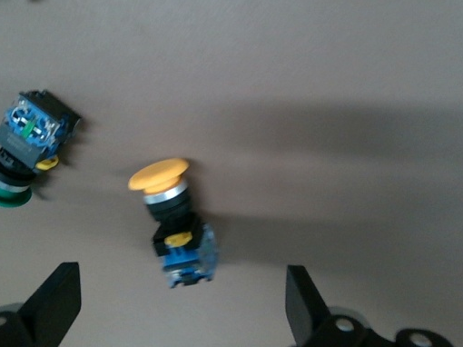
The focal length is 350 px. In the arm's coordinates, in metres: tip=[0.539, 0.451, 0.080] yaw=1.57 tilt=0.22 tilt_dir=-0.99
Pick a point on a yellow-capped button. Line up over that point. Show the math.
Yellow-capped button: pixel (159, 177)
Spot straight below the gripper: (214, 203)
Offset right in the image: about -0.027 m
Offset up in the image: about 0.029 m
Image right, in the arm's axes = (cos(yaw), sin(yaw)) = (cos(1.57), sin(1.57)) = (0.001, 1.000)
Image up, in the arm's axes = (-sin(yaw), cos(yaw)) = (-1.000, 0.001)
Move = offset right * image right + offset up * image up = -0.027 * (0.001, 1.000) + 0.029 * (-1.000, 0.001) = (-0.029, -0.027) m
New position = tip + move = (0.539, 0.451) + (-0.029, -0.027) = (0.510, 0.424) m
Length of the move = sqrt((-0.029)^2 + (-0.027)^2) = 0.040 m
Lined up before moving (within 0.02 m)? 0.040 >= 0.02, so no
